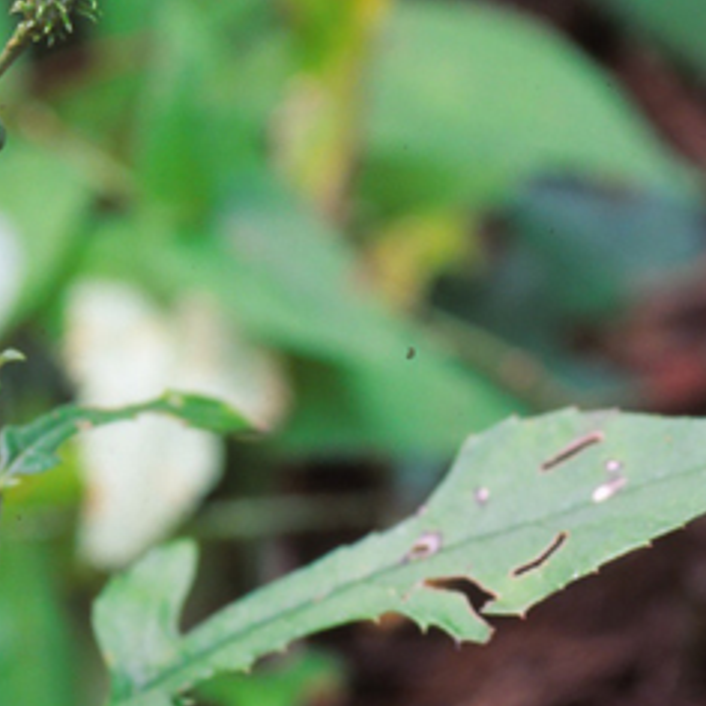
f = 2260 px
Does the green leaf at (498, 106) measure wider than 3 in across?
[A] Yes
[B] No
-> B
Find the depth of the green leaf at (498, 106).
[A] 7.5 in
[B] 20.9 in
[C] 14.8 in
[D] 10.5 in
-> B
